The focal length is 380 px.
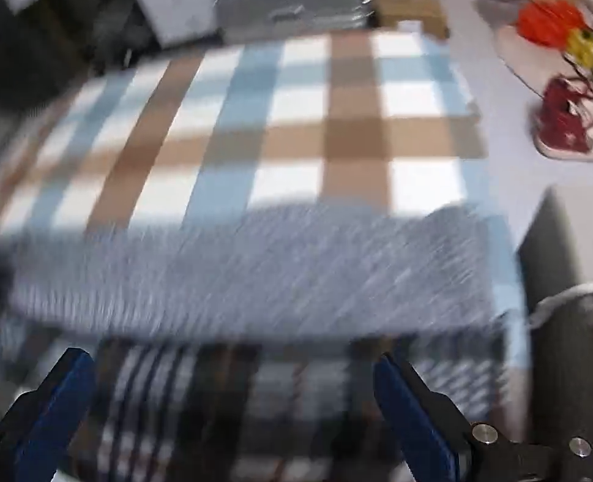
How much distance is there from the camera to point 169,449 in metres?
0.194

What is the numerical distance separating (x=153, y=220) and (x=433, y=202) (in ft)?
0.846

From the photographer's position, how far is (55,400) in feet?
0.255

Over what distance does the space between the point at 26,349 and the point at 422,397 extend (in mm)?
298

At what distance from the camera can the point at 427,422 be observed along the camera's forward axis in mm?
83

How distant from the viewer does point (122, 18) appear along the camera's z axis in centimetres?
126.7

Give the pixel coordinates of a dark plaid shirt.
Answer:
(224, 424)

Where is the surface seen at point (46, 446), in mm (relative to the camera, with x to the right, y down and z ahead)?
(-59, 51, 68)

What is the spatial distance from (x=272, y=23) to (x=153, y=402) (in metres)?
1.059

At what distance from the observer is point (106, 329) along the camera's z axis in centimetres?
24.1

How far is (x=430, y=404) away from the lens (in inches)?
3.50

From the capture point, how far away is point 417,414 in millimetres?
88

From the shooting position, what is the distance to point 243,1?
92.5 centimetres

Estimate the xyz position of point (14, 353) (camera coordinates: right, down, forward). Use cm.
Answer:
(-23.2, 9.6, 24.3)
